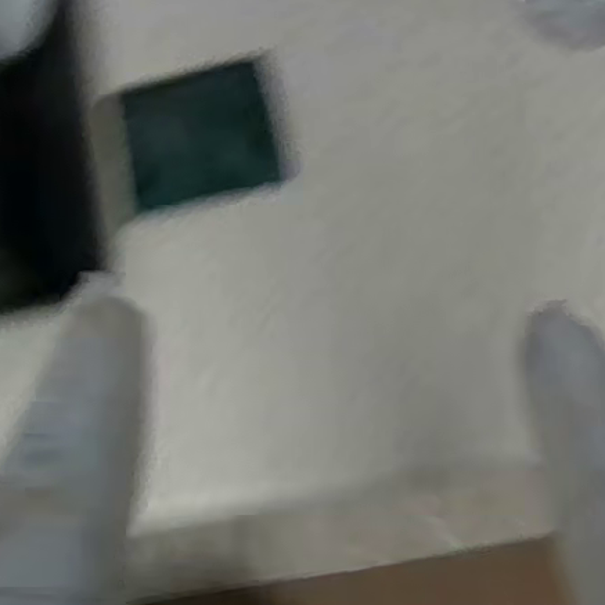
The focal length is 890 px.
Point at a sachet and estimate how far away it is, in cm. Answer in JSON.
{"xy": [201, 134], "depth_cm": 44.1}
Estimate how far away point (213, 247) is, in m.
0.427
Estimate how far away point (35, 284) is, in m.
0.425
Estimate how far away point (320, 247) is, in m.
0.419
